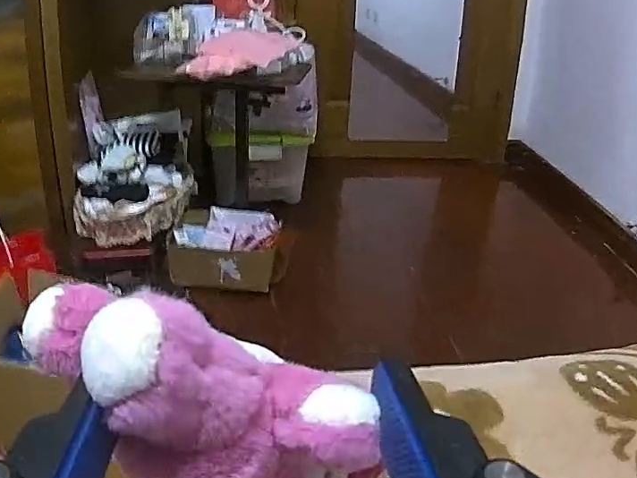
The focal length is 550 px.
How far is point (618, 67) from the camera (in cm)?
134.2
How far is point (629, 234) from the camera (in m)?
1.335
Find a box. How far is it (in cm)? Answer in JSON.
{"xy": [192, 268], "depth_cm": 122.3}
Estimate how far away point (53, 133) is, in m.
1.222
